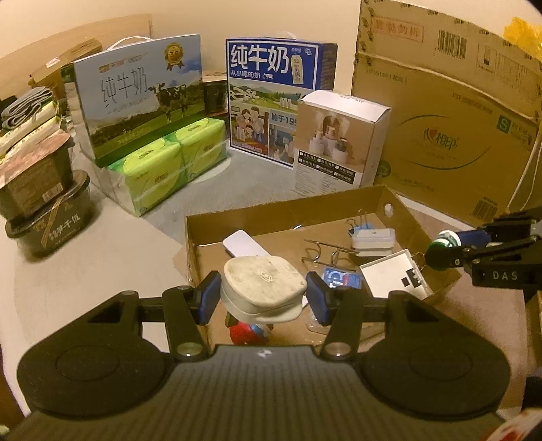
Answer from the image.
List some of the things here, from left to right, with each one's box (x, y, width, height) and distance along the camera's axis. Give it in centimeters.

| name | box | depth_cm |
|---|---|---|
| blue milk carton box | [62, 34, 143, 133] | 35.3 |
| green tissue pack | [88, 118, 139, 98] | 38.5 |
| shallow cardboard box | [186, 186, 273, 161] | 39.9 |
| black plastic food container | [203, 73, 25, 42] | 54.2 |
| blue milk carton box | [226, 38, 111, 128] | 45.7 |
| shallow cardboard box | [293, 90, 98, 106] | 32.9 |
| eyeglasses | [301, 239, 55, 32] | 36.3 |
| shallow cardboard box | [353, 54, 185, 172] | 36.8 |

